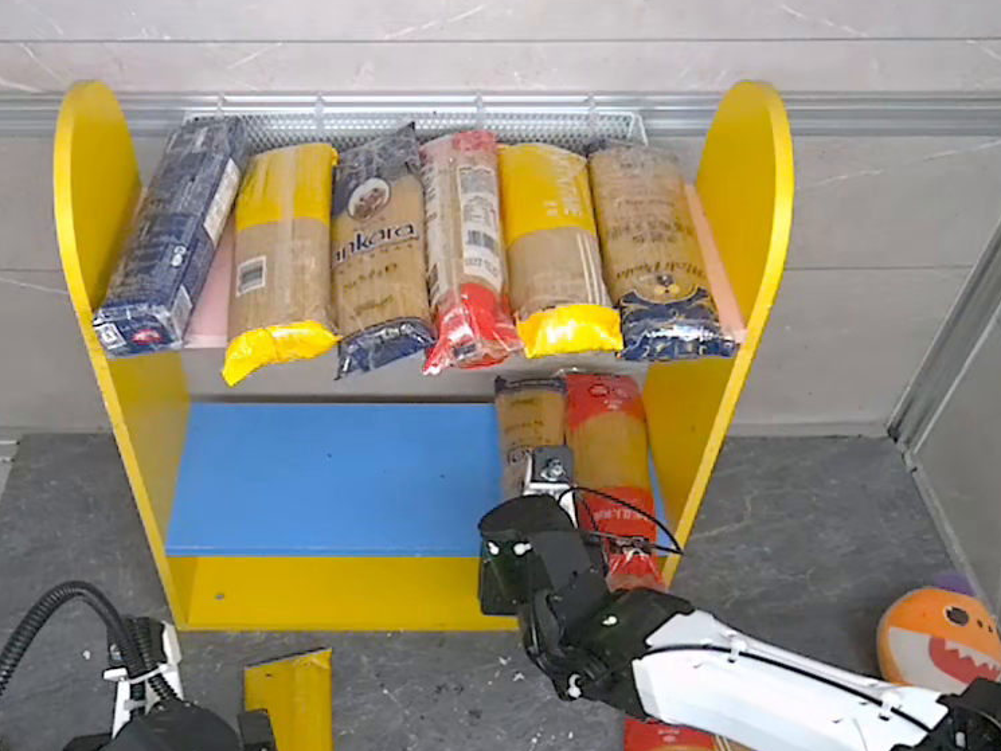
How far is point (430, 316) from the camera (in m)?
0.696
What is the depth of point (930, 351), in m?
1.177
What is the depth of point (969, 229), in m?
1.046
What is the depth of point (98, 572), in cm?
109.7
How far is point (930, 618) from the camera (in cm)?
94.9
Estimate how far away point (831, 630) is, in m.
1.050
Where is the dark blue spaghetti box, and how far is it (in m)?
(169, 218), 0.751 m
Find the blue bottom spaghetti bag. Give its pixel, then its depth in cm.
(668, 304), 70.1 cm
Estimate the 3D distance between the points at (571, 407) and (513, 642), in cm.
25.5
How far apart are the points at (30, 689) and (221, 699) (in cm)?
19.9
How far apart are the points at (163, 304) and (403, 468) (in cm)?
35.7
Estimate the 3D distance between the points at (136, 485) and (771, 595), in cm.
69.0
